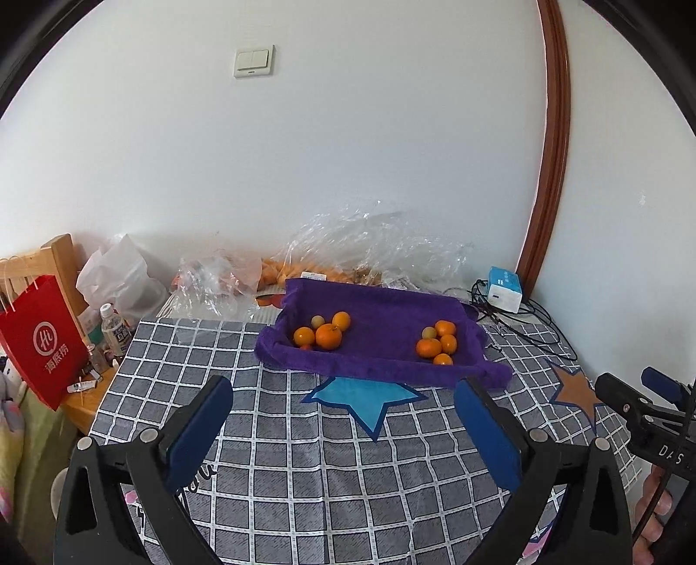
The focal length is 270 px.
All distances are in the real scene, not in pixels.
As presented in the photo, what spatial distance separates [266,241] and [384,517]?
0.597 meters

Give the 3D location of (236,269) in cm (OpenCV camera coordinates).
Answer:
(-21.4, -6.5, 50.3)

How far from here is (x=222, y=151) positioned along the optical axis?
494mm

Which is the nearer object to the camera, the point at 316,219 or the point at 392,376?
the point at 392,376

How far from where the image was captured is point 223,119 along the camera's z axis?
452 mm

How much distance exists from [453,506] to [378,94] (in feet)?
2.392

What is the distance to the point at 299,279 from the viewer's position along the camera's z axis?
530mm

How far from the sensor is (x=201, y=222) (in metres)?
0.573

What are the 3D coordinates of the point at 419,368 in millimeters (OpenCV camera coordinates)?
(109, 96, 365)

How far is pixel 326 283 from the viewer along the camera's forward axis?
0.533 metres

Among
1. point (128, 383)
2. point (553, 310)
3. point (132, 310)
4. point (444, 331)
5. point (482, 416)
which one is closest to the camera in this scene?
point (482, 416)

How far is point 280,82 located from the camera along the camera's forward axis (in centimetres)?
42.3

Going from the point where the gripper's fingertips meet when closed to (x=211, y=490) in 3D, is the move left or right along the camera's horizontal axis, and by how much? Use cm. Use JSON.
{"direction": "left", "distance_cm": 14.2}

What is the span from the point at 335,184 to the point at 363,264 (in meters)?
0.196

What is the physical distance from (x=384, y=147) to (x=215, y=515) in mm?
700

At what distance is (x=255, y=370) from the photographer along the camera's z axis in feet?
1.194

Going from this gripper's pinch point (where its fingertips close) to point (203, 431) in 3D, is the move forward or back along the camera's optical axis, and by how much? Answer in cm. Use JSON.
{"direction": "back", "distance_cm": 5.4}

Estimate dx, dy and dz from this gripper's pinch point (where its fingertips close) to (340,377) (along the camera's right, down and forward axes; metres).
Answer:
(-0.004, 0.075, 0.249)

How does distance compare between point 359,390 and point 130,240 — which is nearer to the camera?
point 359,390

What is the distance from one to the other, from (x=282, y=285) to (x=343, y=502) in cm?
44.7

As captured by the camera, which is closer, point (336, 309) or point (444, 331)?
point (444, 331)

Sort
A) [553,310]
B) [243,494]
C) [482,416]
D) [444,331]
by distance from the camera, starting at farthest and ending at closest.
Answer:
[553,310] → [444,331] → [243,494] → [482,416]

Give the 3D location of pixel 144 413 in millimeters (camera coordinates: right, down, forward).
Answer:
(-269, 150, 263)

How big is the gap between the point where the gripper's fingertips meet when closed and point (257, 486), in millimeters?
209

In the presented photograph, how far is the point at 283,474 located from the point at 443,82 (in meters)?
0.789

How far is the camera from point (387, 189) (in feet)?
1.895

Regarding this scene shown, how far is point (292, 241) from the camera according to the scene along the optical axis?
57.5 centimetres
